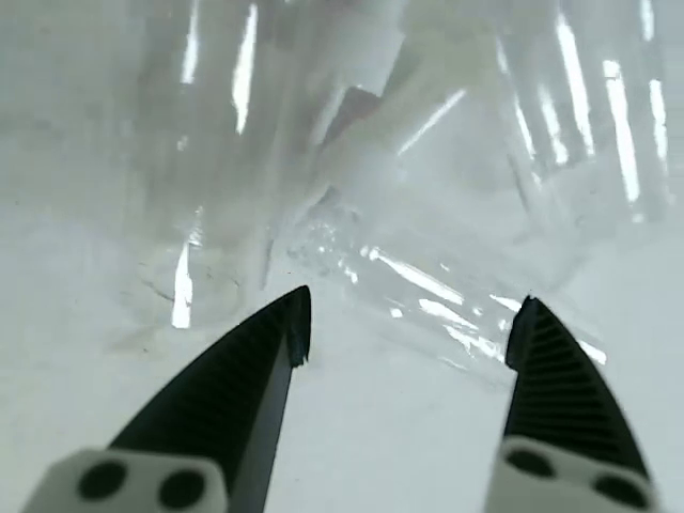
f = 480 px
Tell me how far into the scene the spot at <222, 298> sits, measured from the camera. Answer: ~0.181 m
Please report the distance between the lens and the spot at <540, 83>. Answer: ~0.159 m
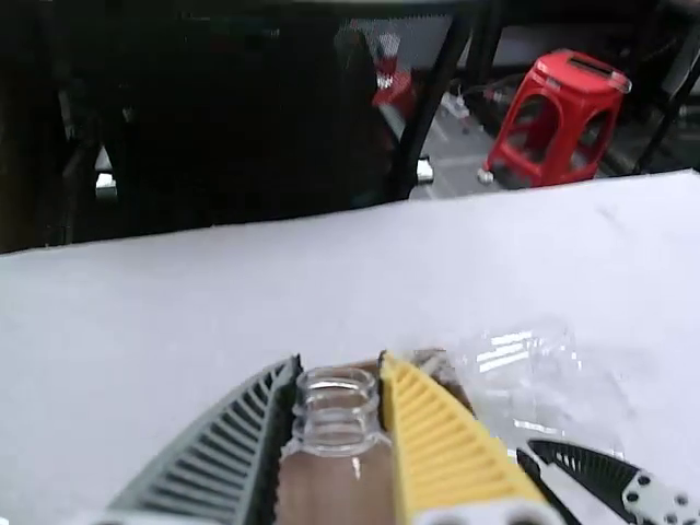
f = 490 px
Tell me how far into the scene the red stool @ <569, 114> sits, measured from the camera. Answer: ~1.775 m
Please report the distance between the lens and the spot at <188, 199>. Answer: ~0.682 m
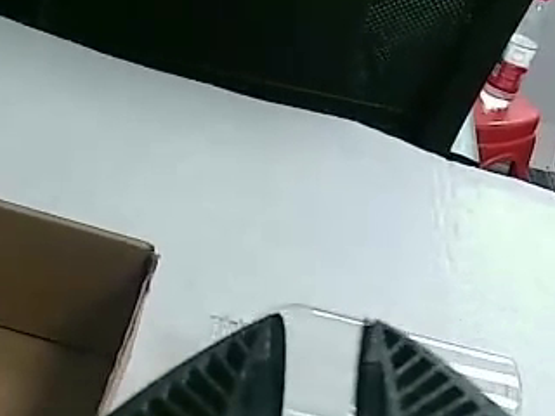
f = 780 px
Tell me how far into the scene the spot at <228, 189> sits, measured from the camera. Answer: ~0.396 m
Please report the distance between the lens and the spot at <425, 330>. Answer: ~0.355 m
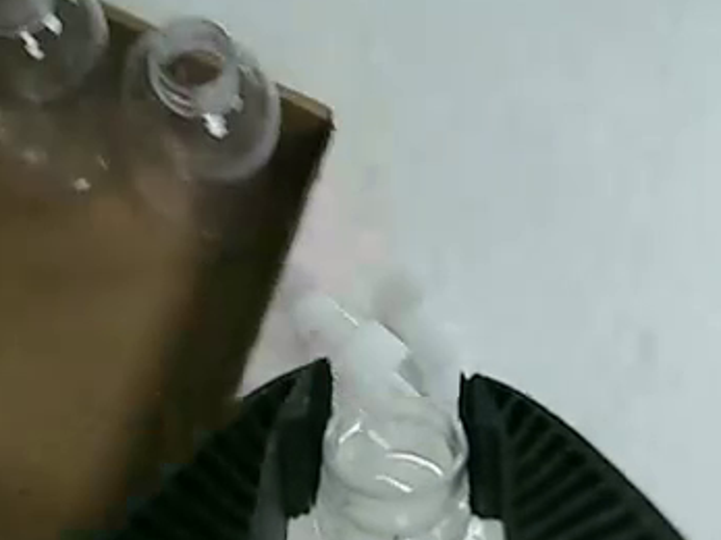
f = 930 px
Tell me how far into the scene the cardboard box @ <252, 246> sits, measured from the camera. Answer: ~0.345 m
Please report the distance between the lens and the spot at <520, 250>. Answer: ~0.366 m
